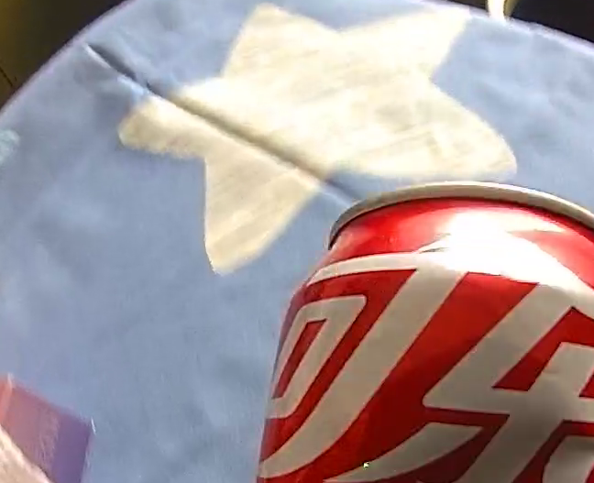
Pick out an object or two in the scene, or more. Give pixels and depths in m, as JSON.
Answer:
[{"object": "purple box", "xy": [3, 420], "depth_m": 0.170}, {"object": "white star", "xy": [325, 117], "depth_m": 0.286}]

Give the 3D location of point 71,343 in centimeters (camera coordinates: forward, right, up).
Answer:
(25.3, -10.9, -4.3)

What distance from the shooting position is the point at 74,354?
0.25 metres

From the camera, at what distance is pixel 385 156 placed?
0.26 m

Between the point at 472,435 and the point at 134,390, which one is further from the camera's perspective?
the point at 134,390

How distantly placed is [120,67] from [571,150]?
29.4cm

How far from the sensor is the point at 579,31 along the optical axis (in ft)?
1.50

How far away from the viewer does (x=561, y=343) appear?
6.7 centimetres

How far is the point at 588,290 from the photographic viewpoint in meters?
0.07

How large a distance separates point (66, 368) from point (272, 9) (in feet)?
0.88

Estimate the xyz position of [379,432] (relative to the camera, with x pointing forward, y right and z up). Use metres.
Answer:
(0.069, 0.010, -0.024)

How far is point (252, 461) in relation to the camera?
7.52 inches

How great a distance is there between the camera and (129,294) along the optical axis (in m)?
0.26

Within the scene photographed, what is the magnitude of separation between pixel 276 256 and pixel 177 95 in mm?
154

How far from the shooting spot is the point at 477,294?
0.232 ft

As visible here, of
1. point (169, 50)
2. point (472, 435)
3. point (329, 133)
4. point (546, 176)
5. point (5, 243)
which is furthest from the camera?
point (169, 50)

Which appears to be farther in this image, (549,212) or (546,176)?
(546,176)
